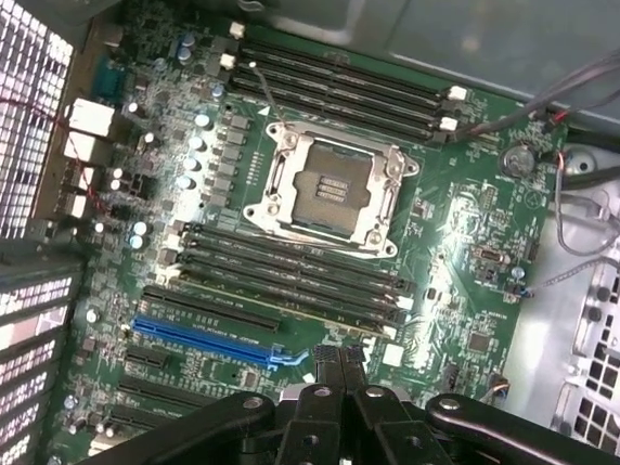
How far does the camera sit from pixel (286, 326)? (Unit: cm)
Pixel (286, 326) has a depth from the camera of 28.2 cm.

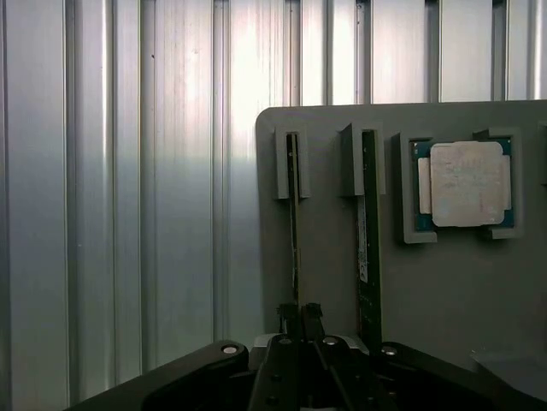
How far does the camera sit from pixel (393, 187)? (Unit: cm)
Pixel (393, 187) has a depth from the camera of 17.9 cm.

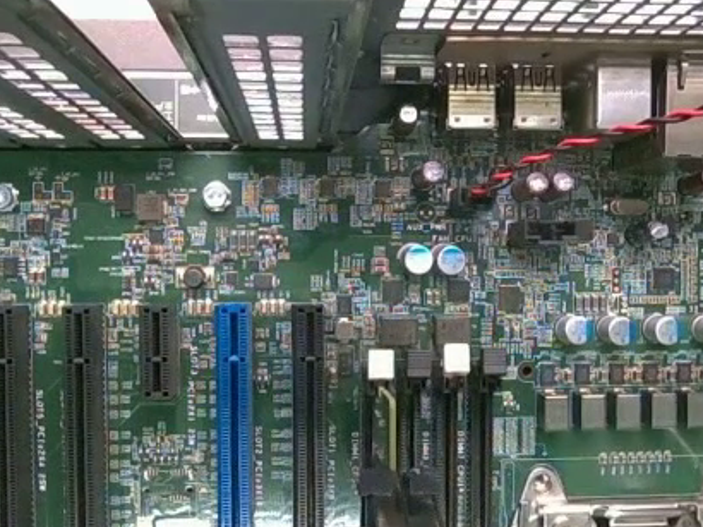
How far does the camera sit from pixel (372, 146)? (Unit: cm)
Pixel (372, 146) has a depth from the camera of 19.1 cm.

